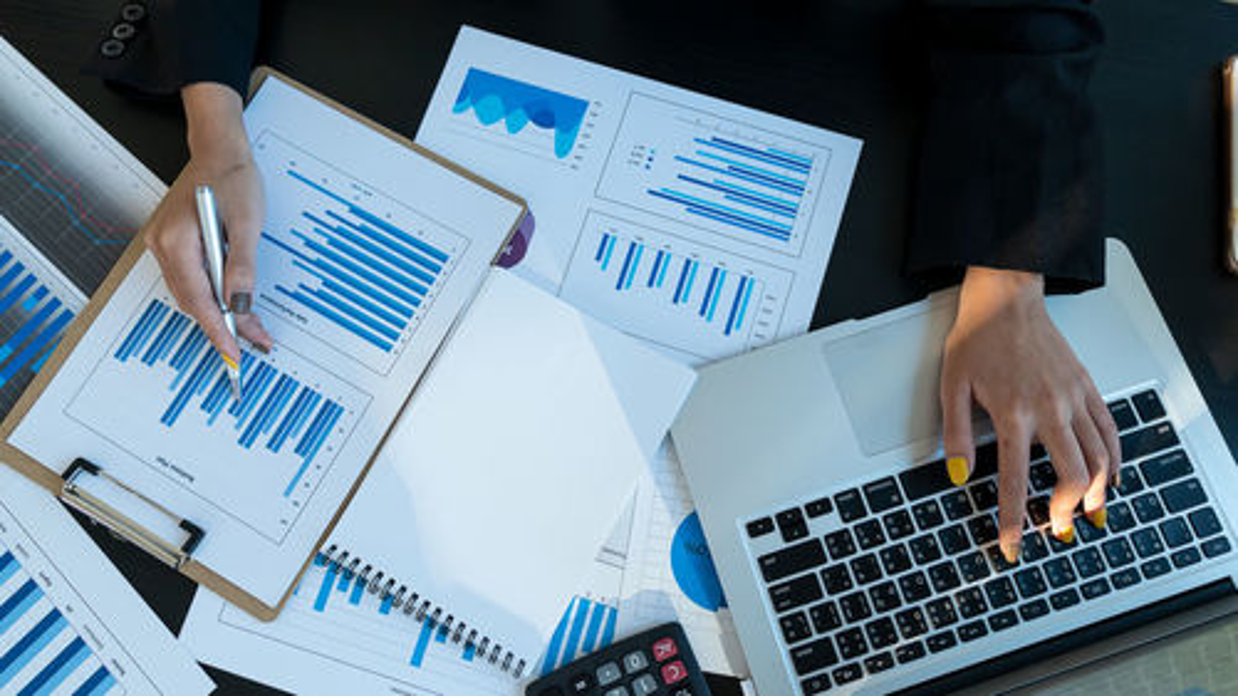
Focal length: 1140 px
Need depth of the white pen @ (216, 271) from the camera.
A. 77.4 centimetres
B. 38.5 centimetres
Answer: A. 77.4 centimetres
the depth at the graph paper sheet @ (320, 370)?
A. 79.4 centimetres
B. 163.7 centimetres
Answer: A. 79.4 centimetres
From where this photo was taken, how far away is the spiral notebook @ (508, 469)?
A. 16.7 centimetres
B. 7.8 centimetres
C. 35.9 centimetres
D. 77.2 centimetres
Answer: D. 77.2 centimetres
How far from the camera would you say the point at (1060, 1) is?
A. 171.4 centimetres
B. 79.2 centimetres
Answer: B. 79.2 centimetres
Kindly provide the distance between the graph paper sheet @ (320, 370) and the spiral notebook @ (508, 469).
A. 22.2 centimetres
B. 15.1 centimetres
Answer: B. 15.1 centimetres
